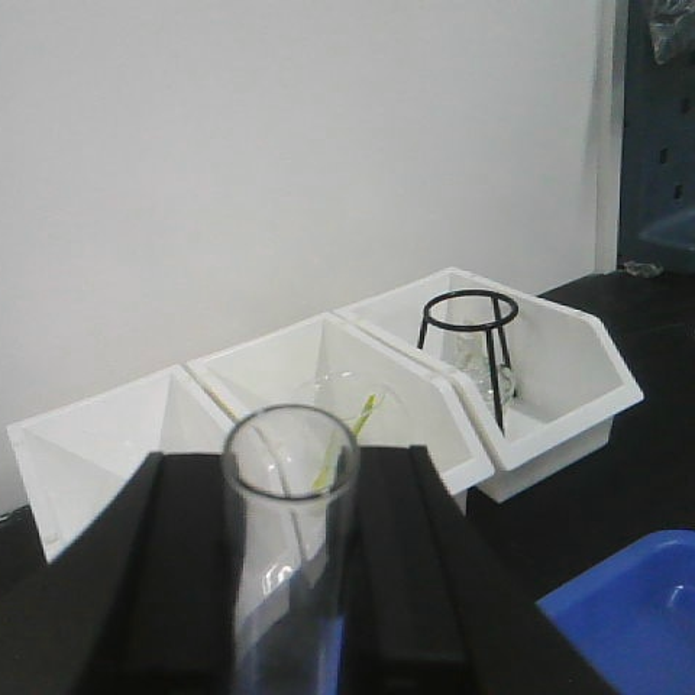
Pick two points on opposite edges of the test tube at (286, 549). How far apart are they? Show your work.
Actual span ≈ 1.5 cm
Endpoints: (233, 549), (346, 549)
Span in pixels = 346 - 233 = 113 px
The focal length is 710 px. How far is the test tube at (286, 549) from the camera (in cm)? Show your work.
Distance = focal length * actual span / span in pixels = 710 * 1.5 / 113 = 9.4 cm
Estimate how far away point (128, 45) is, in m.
0.606
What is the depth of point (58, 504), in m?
0.540
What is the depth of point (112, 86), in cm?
60.9
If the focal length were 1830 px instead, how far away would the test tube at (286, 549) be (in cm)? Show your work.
Distance = focal length * actual span / span in pixels = 1830 * 1.5 / 113 = 24.3 cm
